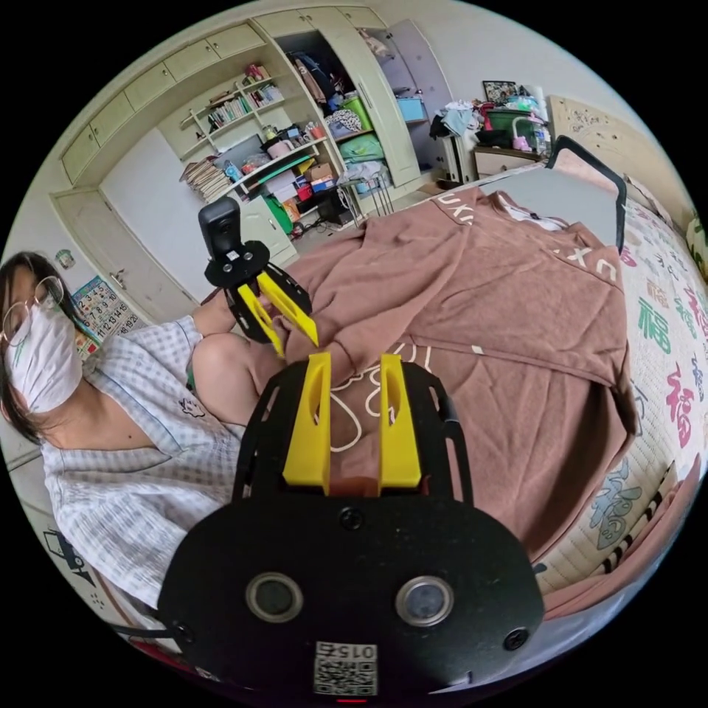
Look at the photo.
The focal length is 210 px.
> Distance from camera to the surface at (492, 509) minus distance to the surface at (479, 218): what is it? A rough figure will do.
roughly -23cm
